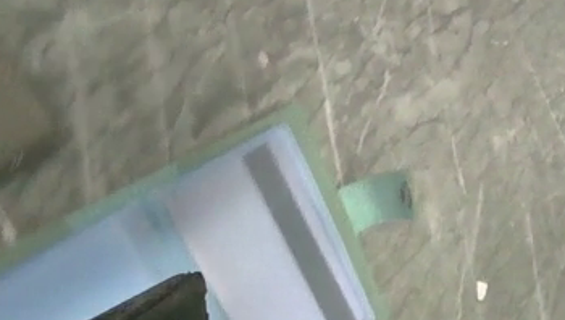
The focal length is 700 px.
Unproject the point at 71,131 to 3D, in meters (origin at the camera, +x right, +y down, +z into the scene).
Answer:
(-0.068, -0.009, 0.251)

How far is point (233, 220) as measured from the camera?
0.873 ft

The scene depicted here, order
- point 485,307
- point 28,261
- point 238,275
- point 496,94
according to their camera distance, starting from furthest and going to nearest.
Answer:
point 496,94, point 485,307, point 238,275, point 28,261

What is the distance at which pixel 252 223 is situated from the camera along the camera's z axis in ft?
0.89

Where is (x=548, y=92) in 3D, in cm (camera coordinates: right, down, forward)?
(15.9, -4.1, 40.1)

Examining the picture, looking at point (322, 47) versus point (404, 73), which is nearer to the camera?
point (322, 47)

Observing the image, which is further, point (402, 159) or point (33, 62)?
point (402, 159)

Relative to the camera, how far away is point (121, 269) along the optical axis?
0.25m

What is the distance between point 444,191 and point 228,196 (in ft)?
0.41

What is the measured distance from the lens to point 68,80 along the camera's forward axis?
25.4 cm

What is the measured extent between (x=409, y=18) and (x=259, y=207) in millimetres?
135

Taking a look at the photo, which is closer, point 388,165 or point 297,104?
point 297,104

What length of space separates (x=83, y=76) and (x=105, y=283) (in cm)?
7.1

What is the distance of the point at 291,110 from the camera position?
0.29m

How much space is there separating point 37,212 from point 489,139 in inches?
8.99

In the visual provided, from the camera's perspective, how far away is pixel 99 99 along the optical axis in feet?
0.85

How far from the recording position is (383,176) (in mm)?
321

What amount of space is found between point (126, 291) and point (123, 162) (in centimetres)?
4.5

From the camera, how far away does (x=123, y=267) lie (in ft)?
0.81

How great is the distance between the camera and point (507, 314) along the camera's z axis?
355 mm

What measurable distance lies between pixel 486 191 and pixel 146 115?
0.606 feet

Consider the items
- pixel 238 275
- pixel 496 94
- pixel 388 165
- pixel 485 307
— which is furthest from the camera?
pixel 496 94

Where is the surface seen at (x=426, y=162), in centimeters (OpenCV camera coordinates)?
(7.2, 0.1, 33.9)
